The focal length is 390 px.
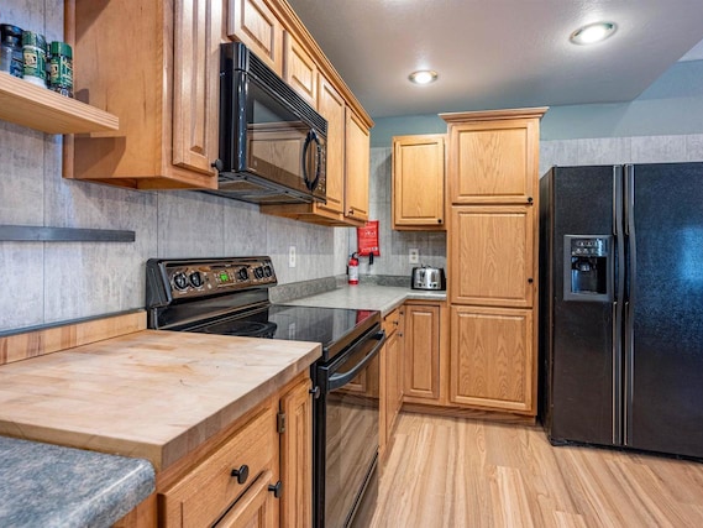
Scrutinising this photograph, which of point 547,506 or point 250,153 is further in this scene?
point 547,506

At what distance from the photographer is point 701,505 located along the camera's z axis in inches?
68.4

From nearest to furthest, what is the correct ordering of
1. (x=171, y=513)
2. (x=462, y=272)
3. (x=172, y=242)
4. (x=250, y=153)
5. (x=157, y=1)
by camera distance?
(x=171, y=513)
(x=157, y=1)
(x=250, y=153)
(x=172, y=242)
(x=462, y=272)

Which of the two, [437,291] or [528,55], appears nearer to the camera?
[528,55]

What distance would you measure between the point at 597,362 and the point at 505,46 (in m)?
1.91

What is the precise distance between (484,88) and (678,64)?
1.49m

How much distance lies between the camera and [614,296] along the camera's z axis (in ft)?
7.16

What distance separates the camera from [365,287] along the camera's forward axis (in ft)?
10.2

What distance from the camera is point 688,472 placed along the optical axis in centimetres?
201

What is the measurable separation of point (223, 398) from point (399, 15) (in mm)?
2010

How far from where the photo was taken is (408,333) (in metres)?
2.75

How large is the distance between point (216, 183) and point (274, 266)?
0.96 m

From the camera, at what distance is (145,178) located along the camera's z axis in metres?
1.10

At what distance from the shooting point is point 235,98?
3.71 ft

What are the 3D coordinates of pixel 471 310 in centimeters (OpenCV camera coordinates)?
(82, 32, 263)

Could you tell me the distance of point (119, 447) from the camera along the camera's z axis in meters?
0.53

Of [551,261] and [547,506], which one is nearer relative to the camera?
[547,506]

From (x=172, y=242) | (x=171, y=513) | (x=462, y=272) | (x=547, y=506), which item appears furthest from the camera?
(x=462, y=272)

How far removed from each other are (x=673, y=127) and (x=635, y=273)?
1528mm

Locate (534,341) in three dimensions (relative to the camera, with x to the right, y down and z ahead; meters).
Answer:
(1.21, 0.51, 2.53)

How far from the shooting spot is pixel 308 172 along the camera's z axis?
5.26 feet

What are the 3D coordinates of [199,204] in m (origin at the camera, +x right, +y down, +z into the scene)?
(-0.59, -0.23, 1.54)

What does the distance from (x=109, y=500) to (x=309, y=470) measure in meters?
0.70
